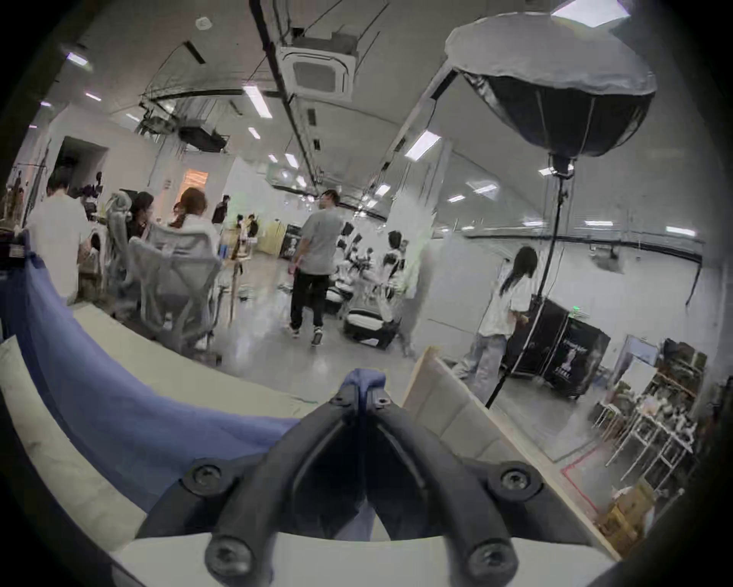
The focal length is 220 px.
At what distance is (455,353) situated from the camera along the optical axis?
2.984 metres

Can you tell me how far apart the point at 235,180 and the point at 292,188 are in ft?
6.400

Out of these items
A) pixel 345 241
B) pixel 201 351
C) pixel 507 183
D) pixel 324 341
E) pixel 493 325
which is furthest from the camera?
pixel 507 183

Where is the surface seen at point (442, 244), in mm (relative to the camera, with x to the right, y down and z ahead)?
(995, -647, 2691)

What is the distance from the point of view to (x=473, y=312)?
2.853 metres

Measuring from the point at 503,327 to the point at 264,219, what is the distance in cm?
696.4

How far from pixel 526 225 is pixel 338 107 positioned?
682.9 cm

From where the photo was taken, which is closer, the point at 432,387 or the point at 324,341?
the point at 432,387

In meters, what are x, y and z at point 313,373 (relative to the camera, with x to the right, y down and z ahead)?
(-0.477, 0.715, 1.823)

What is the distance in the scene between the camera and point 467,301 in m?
2.825

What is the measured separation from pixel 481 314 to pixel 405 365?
1360mm

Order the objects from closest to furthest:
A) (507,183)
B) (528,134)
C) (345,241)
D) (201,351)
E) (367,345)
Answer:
(528,134), (201,351), (367,345), (345,241), (507,183)

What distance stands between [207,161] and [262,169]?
1963mm

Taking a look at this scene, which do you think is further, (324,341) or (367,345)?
(367,345)

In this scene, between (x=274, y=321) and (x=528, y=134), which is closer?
(x=528, y=134)

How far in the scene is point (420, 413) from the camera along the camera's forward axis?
2.447 feet

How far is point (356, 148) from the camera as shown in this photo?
5712 mm

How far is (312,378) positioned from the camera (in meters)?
1.747

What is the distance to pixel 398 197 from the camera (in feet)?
16.967

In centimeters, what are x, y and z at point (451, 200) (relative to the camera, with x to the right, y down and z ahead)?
(260.6, -286.9, 597.6)

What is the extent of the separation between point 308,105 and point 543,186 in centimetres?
676.3

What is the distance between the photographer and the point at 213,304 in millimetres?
1129

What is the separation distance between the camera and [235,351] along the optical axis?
168.0 centimetres
